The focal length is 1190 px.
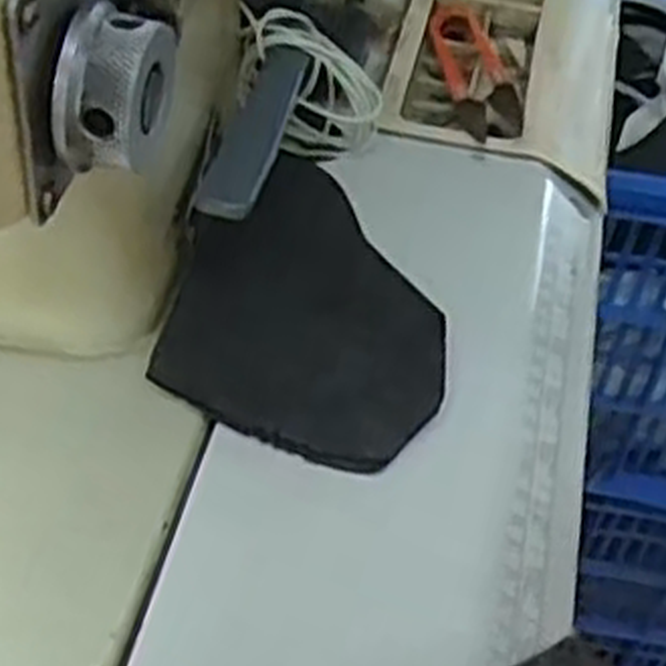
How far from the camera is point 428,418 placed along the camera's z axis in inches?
15.12

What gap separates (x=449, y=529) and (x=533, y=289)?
0.114m

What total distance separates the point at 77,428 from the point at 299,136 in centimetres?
17.3

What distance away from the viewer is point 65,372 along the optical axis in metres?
0.389

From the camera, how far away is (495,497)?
0.379 meters

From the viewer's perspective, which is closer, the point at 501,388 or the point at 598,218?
the point at 501,388

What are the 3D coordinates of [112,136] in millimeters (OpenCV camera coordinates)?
(-49, -44, 262)

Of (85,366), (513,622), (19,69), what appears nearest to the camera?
(19,69)

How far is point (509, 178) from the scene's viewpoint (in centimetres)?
47.9

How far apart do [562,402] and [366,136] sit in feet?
0.453

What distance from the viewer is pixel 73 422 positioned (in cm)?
37.5

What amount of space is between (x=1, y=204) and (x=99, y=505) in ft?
0.398

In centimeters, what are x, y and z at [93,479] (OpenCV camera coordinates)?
(-7.3, 4.5, 36.2)

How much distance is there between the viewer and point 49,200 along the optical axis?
0.897ft

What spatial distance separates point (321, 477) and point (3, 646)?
0.352 feet

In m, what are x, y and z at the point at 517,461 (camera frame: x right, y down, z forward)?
(0.060, 0.042, 0.390)

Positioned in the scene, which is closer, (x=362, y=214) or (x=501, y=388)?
(x=501, y=388)

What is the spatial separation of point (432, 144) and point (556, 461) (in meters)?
0.152

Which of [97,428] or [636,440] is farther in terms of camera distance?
[636,440]

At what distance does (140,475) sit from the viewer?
366mm

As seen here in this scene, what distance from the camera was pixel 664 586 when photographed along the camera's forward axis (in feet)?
3.190

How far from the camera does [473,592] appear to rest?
355 mm

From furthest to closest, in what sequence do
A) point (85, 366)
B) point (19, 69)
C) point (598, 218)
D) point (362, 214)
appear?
point (598, 218), point (362, 214), point (85, 366), point (19, 69)
